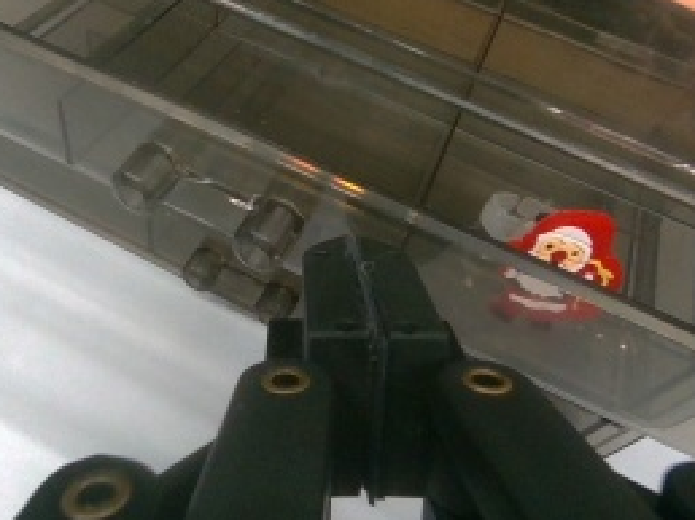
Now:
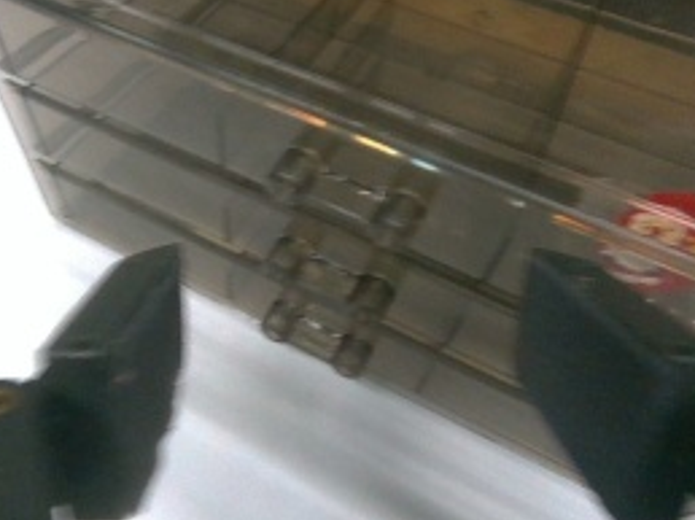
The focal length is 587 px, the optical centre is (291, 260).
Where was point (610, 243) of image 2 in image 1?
moved
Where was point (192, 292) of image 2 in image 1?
[106, 242]
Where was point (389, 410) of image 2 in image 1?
hidden
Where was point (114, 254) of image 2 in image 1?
[26, 203]
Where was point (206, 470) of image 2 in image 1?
[118, 423]
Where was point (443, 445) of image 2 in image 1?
hidden
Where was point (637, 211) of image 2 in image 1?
moved
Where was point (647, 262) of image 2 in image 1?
moved
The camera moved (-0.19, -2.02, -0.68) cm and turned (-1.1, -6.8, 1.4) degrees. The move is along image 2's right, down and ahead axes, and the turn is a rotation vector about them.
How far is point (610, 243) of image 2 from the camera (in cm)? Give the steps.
In image 1: it moved, so can't triangulate
Estimated depth ≈ 9.7 cm
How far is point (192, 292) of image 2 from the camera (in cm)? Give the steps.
In image 1: (106, 242)
Lens distortion: small
With the camera's turn undone = (106, 242) rotated by (1.1, 6.8, -1.4) degrees = (180, 235)
Parallax in y = 235 − 292 = -57 px
Pixels from centre = 235 − 260 = -25 px
Depth = (focal length × move down − pixels from centre × move ahead) / parallax = (587 × (-2.02) − (-25) × (-0.68)) / (-57) = (-1185.74 − 17) / (-57) = -1202.74 / (-57) = 21.1 cm
